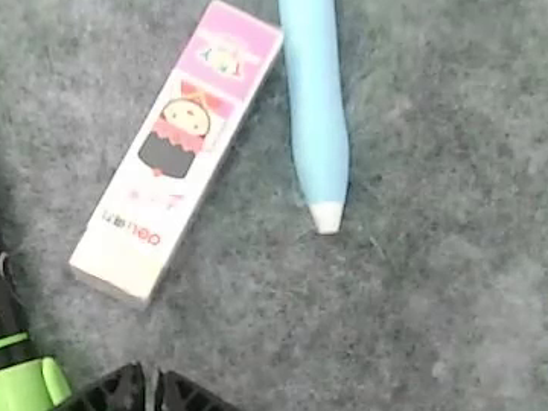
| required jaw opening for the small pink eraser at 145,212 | 0.6 inches |
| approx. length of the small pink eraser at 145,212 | 2.3 inches |
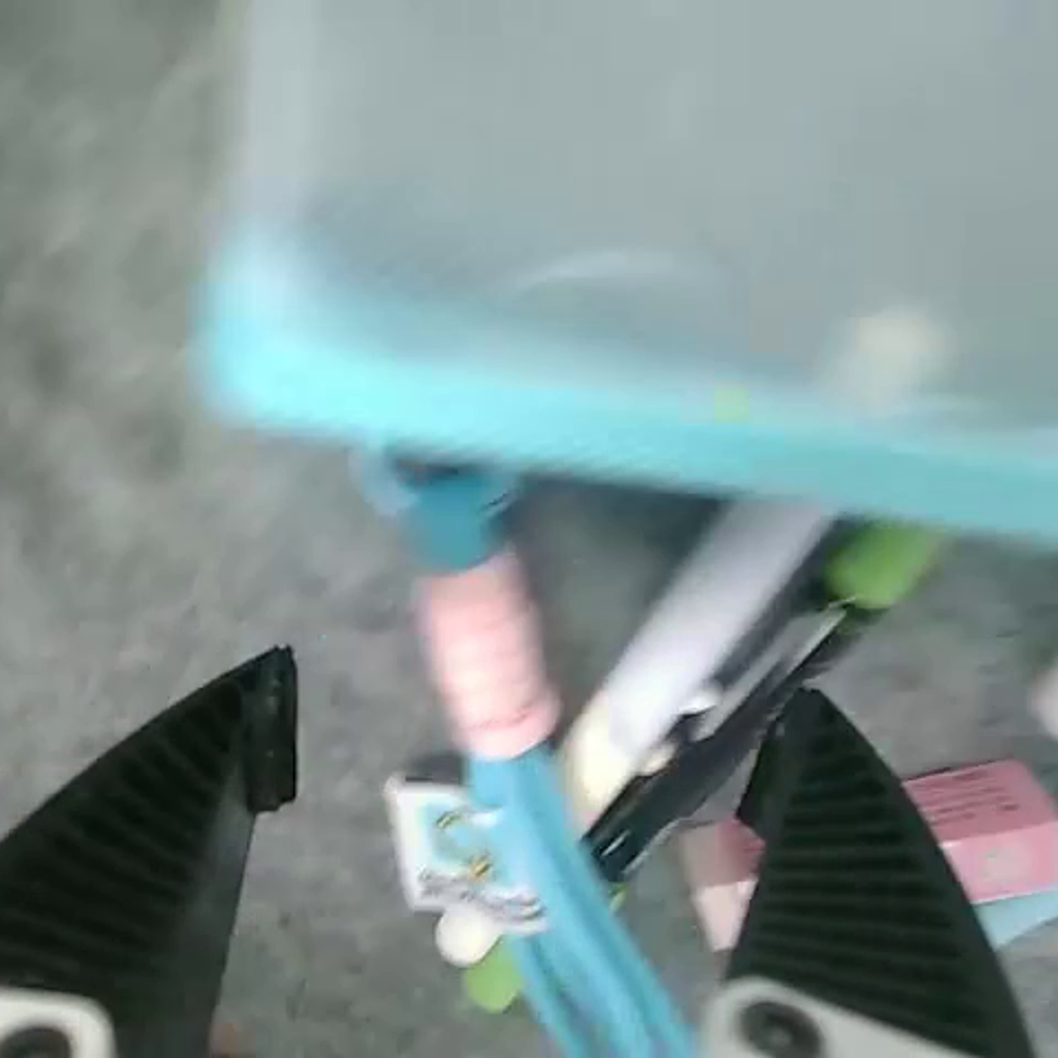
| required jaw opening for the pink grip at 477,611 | 0.7 inches |
